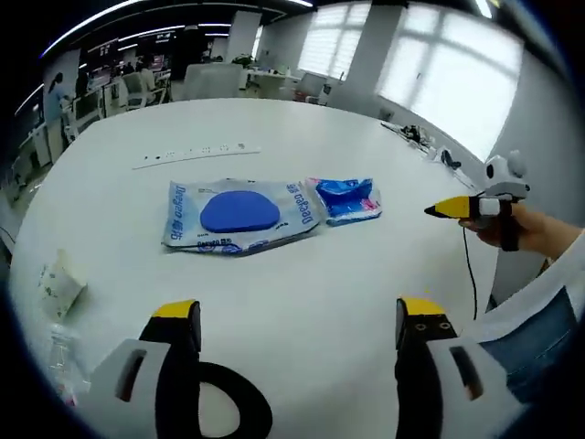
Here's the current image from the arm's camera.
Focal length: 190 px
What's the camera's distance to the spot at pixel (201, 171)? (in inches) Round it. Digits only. 13
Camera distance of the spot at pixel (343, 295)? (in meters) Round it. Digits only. 0.21
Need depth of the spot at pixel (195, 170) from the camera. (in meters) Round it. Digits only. 0.32
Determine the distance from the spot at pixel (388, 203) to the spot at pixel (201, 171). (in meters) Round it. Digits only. 0.38
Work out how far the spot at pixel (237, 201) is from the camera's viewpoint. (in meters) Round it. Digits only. 0.27
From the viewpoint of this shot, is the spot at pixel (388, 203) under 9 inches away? no
